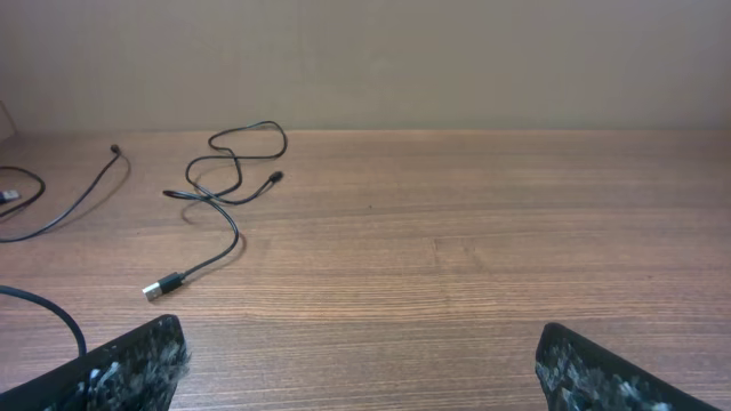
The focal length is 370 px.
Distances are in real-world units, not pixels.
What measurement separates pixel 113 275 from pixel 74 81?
0.420m

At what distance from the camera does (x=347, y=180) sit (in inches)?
18.72

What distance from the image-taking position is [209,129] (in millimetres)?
623

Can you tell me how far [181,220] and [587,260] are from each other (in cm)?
41.8

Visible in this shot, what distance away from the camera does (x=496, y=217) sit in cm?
40.8

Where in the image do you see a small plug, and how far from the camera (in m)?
(160, 285), 0.311 m

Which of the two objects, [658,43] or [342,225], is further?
[658,43]

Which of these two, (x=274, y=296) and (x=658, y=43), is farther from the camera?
(x=658, y=43)

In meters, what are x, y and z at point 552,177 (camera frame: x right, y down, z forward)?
(0.242, -0.038, 0.481)

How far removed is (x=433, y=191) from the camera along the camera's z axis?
0.454 m

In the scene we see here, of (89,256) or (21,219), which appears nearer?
(89,256)

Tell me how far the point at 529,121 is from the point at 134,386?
66.4 centimetres

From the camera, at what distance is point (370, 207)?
0.425m

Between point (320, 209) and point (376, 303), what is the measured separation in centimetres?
15.0

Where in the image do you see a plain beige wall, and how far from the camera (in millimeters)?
[457,56], 565 millimeters

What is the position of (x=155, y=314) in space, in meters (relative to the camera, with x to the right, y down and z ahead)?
(-0.170, 0.087, 0.297)

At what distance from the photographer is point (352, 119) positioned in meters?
0.619

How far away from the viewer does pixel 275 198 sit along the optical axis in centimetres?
44.2

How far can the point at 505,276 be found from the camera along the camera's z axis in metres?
0.333
